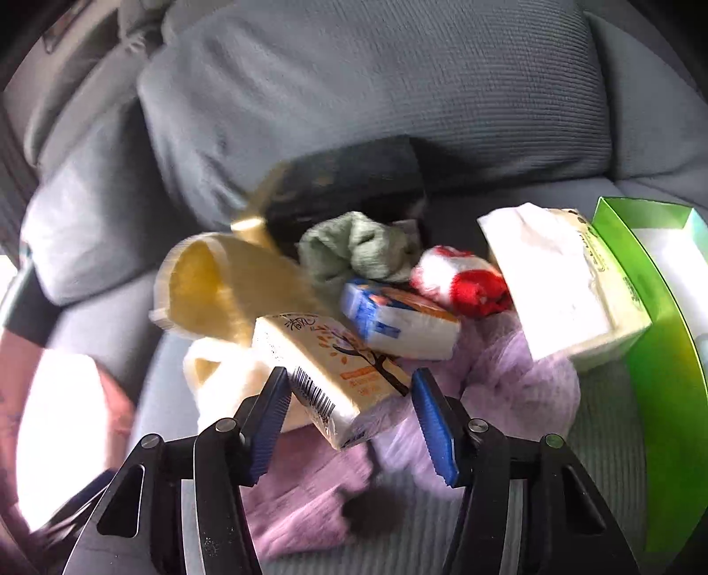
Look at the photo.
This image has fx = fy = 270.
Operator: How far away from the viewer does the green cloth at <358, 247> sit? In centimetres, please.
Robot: 17.1 cm
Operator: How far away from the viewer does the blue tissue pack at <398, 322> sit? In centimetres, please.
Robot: 12.6 cm
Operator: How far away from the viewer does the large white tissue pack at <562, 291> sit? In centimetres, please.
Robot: 11.8 cm
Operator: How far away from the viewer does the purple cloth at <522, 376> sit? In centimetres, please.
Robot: 11.6 cm
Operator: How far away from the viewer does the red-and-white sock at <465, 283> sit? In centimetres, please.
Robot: 14.2 cm
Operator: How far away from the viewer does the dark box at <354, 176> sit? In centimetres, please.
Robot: 17.6 cm
